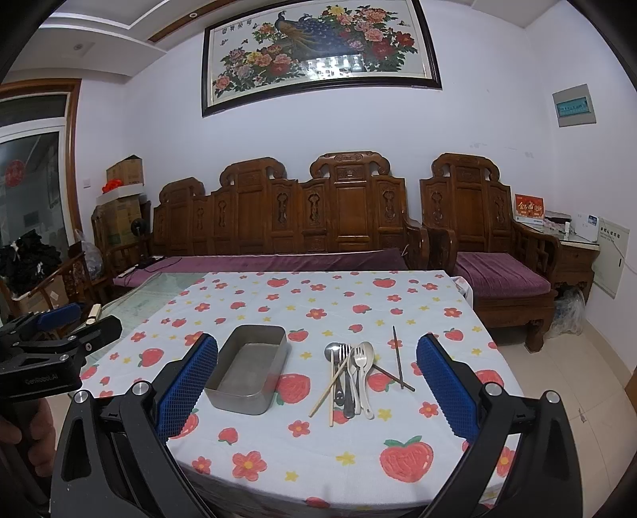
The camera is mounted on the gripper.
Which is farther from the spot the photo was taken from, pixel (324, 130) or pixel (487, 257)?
Pixel (324, 130).
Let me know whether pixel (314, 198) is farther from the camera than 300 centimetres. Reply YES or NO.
NO.
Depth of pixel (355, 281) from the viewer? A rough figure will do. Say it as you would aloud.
Eighty-seven centimetres.
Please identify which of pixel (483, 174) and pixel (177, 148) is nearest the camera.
Pixel (483, 174).
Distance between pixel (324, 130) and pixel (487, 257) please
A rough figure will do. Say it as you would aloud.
One hundred thirty-four centimetres.
